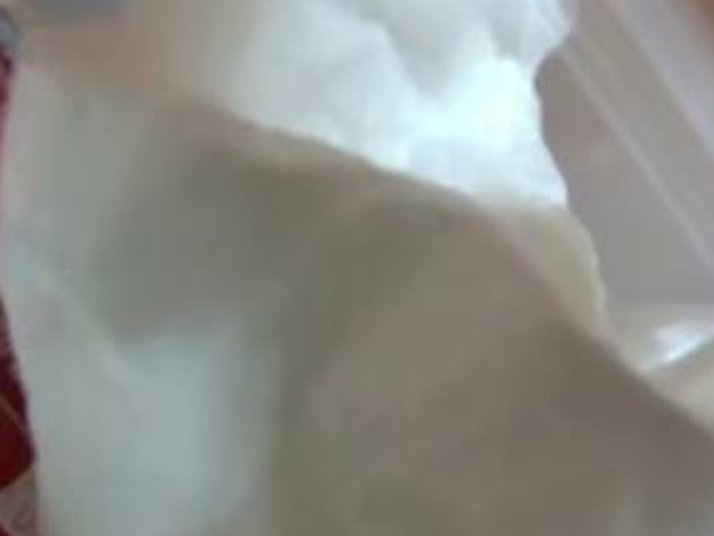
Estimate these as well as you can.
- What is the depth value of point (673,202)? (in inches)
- Around 10.6 inches
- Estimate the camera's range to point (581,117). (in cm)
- Around 25.7 centimeters
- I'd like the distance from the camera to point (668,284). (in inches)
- Around 10.7 inches
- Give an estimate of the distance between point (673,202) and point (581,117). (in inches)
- Around 1.7 inches
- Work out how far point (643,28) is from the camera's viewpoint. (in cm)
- Around 26.0 centimeters
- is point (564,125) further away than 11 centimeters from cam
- Yes
